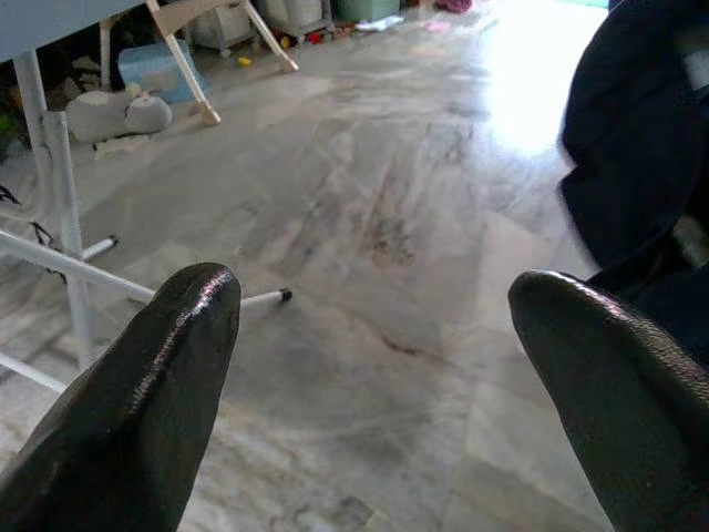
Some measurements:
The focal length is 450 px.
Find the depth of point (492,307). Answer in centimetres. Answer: Depth: 99.7 centimetres.
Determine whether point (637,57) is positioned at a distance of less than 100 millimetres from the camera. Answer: no
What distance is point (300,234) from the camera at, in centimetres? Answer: Close to 120.3 centimetres.
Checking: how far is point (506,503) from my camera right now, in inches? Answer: It's about 29.1 inches away.
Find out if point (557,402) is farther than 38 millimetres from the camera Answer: yes
